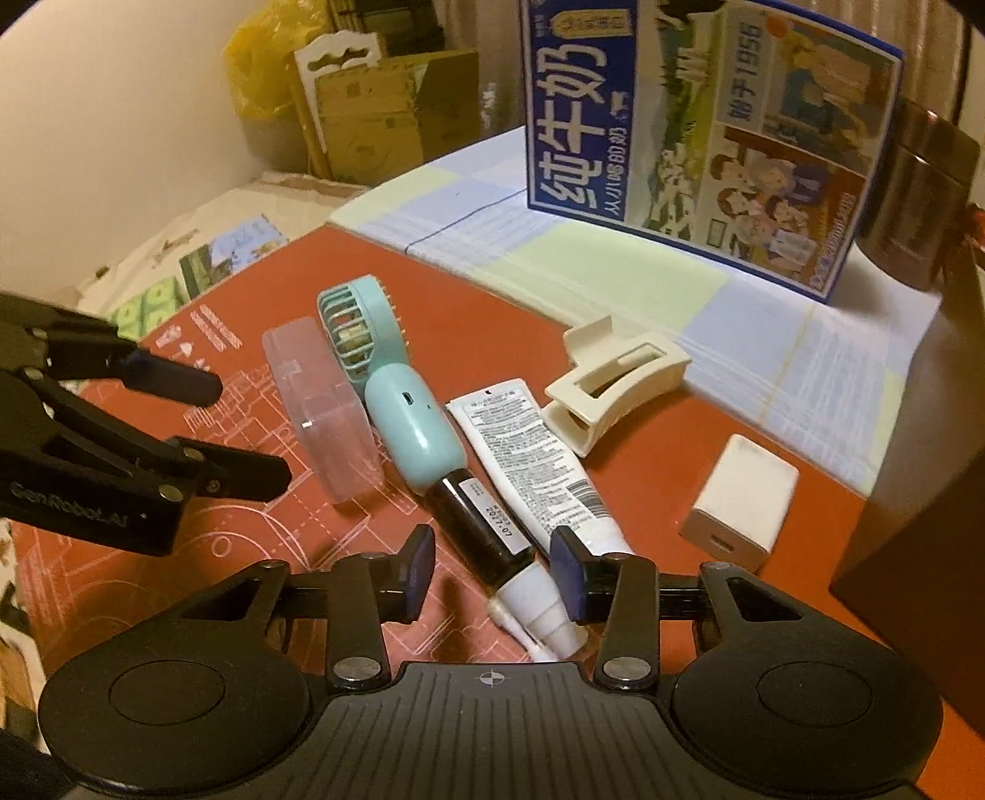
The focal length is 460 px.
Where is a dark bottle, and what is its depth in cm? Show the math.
Position in the image: (490, 543)
Edge pixels: (454, 546), (503, 507)
Span in the image = √((503 − 454)² + (546 − 507)²) = 63 px
Real span ≈ 2.4 cm
Depth = focal length × real span / span in the image = 460 × 2.4 / 63 = 17.5 cm
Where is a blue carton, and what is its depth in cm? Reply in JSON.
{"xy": [726, 132], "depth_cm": 24.4}
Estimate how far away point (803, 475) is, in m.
0.21
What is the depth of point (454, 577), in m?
0.19
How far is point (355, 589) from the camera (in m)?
0.08
